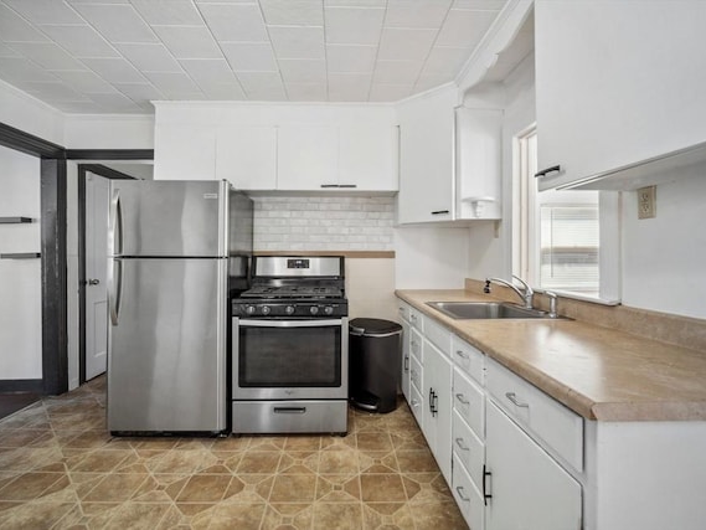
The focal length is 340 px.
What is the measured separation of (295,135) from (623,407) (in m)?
2.69

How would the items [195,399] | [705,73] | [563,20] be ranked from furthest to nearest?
[195,399], [563,20], [705,73]

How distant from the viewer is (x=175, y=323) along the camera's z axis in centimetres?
224

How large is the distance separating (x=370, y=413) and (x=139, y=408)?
1.61 meters

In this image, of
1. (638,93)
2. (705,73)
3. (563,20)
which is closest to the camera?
(705,73)

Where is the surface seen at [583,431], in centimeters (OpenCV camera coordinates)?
(51, 37, 76)

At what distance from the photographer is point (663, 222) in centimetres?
123

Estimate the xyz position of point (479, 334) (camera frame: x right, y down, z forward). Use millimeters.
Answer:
(490, 269, 1311)

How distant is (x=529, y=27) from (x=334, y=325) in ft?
6.56

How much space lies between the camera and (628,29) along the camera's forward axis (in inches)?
36.6

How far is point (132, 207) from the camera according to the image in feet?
7.29

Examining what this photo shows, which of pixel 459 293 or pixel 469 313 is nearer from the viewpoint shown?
pixel 469 313

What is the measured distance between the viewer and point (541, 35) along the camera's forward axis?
1.34m

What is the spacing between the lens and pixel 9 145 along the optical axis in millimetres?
2602

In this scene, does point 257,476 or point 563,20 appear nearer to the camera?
point 563,20

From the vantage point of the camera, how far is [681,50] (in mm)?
785

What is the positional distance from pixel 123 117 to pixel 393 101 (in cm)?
244

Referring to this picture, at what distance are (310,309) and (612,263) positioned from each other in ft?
5.48

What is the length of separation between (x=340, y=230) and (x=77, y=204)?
8.04ft

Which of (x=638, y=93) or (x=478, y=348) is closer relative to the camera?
(x=638, y=93)

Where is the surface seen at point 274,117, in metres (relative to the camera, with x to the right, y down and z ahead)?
(-0.65, -1.22, 2.79)

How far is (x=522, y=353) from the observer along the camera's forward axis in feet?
3.48

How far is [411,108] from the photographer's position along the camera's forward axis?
2710 millimetres
